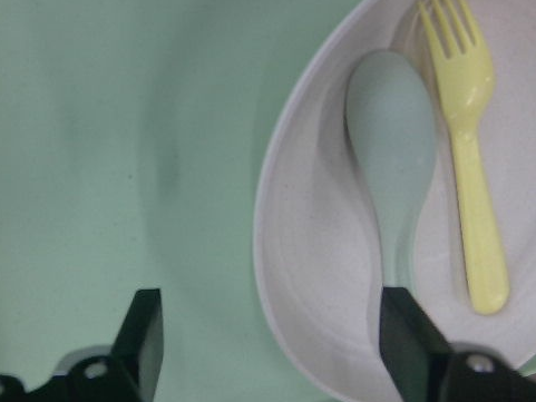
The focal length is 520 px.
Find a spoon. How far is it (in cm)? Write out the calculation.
Pixel: (389, 110)
Opposite edges: (364, 178), (434, 162)
Span in the image = sqrt((434 - 364)**2 + (178 - 162)**2) = 72 px
True span ~ 2.7 cm
Depth = focal length * true span / span in the image = 520 * 2.7 / 72 = 19.5 cm
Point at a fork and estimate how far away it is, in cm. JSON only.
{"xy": [461, 58], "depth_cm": 19.0}
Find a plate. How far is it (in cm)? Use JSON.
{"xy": [318, 268], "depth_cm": 22.0}
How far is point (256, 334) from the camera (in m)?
0.223
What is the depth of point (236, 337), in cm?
21.9
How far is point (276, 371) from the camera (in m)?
0.233
